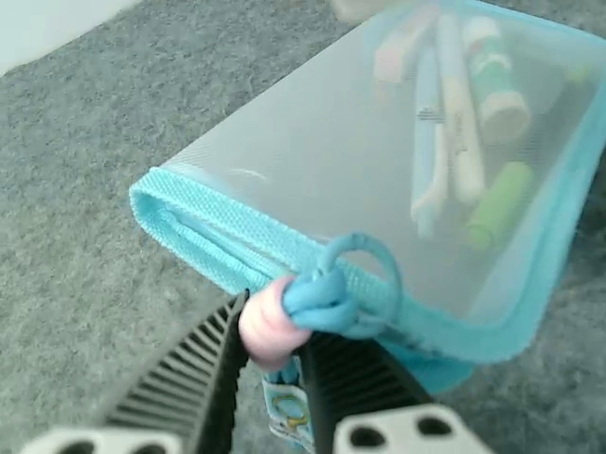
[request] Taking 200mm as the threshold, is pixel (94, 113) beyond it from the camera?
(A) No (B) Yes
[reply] B
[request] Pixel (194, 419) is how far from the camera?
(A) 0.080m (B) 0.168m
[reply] A
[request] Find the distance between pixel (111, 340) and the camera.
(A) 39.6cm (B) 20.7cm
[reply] B
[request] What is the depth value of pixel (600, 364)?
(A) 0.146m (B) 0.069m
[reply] A
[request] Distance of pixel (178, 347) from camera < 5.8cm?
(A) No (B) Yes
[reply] A
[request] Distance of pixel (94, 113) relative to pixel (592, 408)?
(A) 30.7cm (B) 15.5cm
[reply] A
